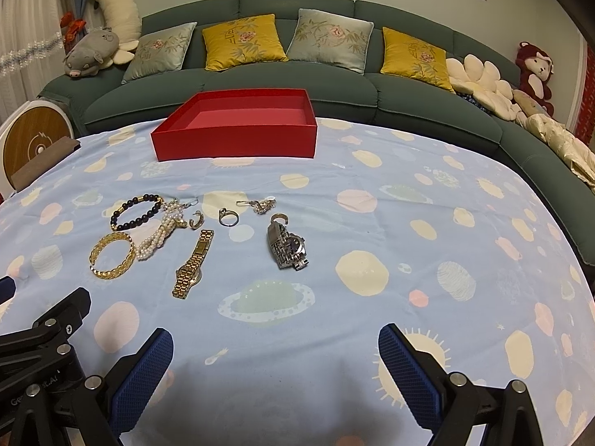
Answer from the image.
Which of the gold watch at column 193, row 262 and the green sofa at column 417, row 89 is at the greater distance from the camera?
The green sofa
how wide the silver watch at column 288, row 245 is? A rough figure will do.
29 mm
